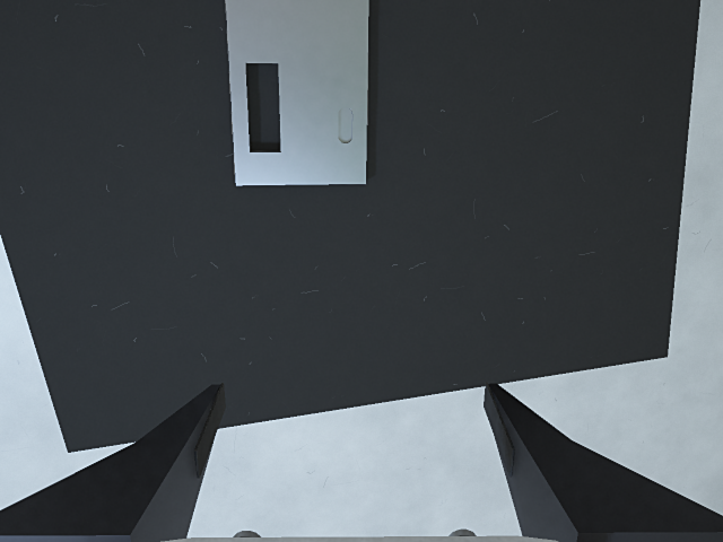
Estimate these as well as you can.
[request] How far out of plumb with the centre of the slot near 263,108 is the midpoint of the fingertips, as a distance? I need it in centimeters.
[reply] 6.7 cm.
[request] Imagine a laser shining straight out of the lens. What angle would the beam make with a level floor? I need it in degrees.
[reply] 69°.
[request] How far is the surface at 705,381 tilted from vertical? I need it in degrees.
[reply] 90°.
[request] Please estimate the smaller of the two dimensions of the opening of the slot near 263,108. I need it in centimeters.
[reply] 2.2 cm.
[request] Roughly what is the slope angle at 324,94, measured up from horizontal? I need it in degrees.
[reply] 0°.
